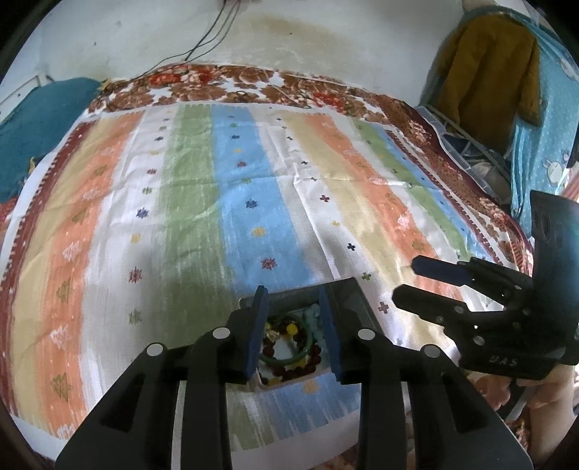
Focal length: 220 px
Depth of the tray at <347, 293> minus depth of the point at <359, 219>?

around -168 millimeters

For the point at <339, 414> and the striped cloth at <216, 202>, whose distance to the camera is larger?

the striped cloth at <216, 202>

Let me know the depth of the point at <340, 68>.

around 843 millimeters

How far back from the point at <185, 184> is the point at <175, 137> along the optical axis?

around 72 millimeters

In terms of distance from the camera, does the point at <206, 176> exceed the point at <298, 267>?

yes

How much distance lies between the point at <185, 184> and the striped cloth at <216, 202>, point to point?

around 79 millimeters

